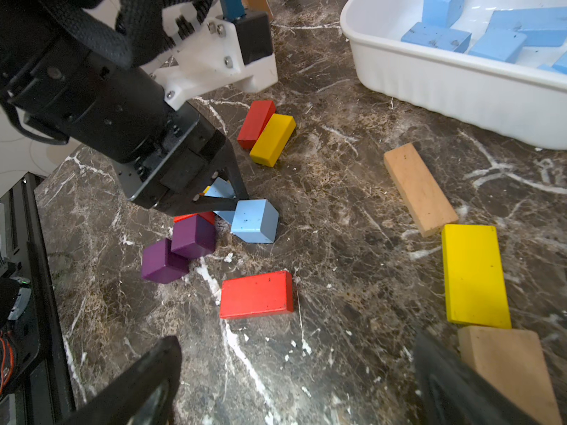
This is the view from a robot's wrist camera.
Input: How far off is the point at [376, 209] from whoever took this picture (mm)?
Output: 203 millimetres
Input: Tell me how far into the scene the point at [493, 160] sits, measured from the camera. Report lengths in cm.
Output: 18.2 centimetres
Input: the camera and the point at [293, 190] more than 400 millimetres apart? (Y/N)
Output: N
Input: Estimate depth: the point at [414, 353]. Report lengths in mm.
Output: 94 millimetres
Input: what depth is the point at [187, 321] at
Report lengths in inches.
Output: 9.0 inches
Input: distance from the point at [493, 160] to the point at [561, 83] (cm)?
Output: 6.6 centimetres
